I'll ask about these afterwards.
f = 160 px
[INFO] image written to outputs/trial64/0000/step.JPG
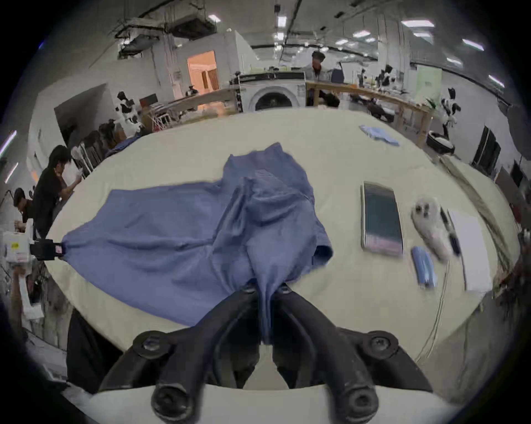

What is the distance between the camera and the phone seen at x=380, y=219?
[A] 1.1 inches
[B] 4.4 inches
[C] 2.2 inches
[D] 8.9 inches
[D] 8.9 inches
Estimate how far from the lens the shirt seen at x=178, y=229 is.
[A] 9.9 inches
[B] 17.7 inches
[A] 9.9 inches
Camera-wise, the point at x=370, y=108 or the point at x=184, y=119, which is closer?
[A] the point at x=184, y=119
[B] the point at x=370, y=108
[A] the point at x=184, y=119
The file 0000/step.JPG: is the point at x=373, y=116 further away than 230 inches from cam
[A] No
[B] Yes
[A] No
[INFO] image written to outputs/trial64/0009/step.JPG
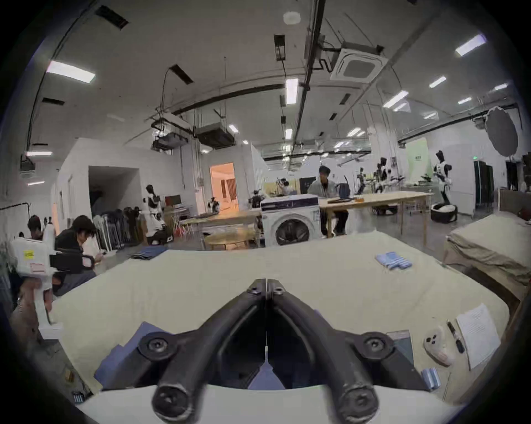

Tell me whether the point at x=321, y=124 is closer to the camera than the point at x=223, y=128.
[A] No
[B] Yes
[A] No
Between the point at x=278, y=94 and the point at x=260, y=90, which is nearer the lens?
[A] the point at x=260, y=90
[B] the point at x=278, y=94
[A] the point at x=260, y=90
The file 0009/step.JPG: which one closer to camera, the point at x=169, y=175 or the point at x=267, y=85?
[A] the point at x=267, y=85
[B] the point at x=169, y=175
[A] the point at x=267, y=85
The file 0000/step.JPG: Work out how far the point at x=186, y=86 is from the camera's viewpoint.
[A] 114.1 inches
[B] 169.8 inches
[B] 169.8 inches
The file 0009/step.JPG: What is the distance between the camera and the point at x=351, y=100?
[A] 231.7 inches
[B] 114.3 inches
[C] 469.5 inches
[A] 231.7 inches
